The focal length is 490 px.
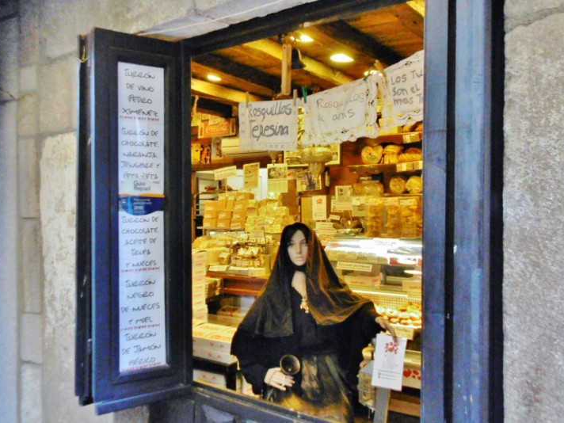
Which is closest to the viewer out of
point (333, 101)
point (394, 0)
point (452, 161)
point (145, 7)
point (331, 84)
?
point (452, 161)

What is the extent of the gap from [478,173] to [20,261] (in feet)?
9.42

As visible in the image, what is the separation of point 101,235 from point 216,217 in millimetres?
4047

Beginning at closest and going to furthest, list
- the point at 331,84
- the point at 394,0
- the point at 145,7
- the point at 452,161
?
1. the point at 452,161
2. the point at 394,0
3. the point at 145,7
4. the point at 331,84

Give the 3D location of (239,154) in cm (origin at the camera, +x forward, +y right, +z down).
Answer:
(641, -56, -75)

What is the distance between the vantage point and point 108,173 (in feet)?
7.74

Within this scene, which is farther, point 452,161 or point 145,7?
point 145,7

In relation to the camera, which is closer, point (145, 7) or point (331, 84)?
point (145, 7)

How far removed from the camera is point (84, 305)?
2.40 metres

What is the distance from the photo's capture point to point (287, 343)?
9.90 feet

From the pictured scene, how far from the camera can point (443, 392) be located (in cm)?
175

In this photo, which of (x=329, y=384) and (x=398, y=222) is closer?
(x=329, y=384)

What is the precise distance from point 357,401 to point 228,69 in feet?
9.25

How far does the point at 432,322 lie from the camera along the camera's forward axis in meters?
1.77

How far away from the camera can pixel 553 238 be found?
1569mm

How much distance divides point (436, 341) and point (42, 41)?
2.94 metres

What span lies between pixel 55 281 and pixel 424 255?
2.29 m

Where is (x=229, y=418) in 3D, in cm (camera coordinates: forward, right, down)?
(261, -28, 110)

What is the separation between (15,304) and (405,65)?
290 cm

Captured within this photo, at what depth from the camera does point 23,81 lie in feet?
10.5

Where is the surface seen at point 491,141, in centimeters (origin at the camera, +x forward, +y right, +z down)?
(169, 71, -24)

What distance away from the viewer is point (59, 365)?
9.89ft

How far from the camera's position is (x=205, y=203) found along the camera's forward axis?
22.0 feet
